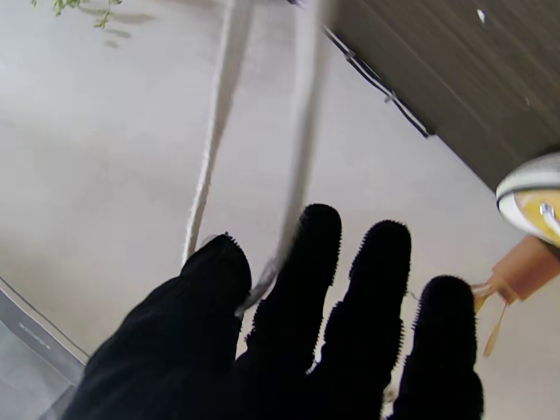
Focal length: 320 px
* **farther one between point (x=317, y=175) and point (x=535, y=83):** Point (x=317, y=175)
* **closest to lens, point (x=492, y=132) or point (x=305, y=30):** Point (x=492, y=132)
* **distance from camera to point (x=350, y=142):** 16.7 inches
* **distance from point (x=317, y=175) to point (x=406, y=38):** 7.1 inches
